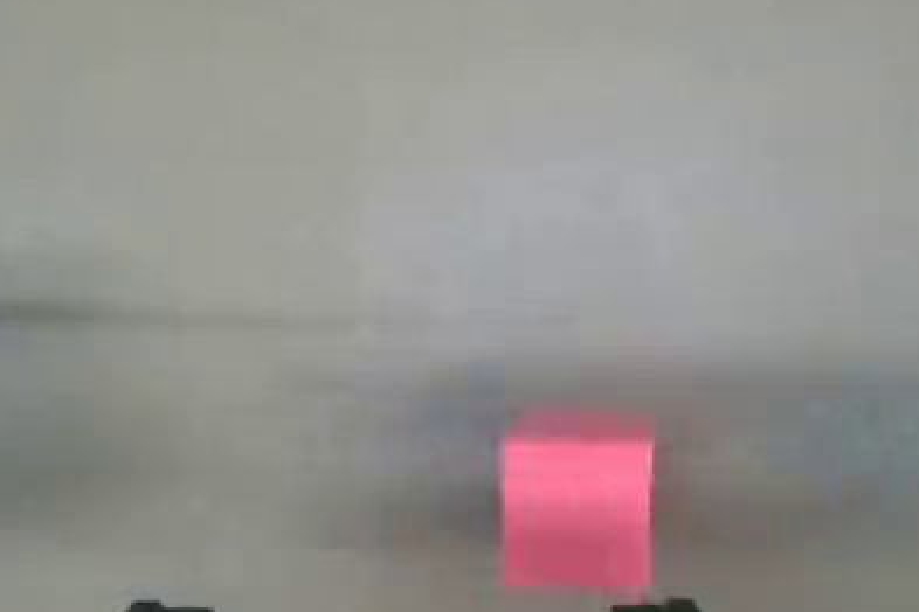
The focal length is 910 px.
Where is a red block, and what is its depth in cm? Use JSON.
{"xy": [574, 470], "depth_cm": 35.6}
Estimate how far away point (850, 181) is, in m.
0.456
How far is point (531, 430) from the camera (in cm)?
48.0
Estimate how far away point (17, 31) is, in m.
0.504
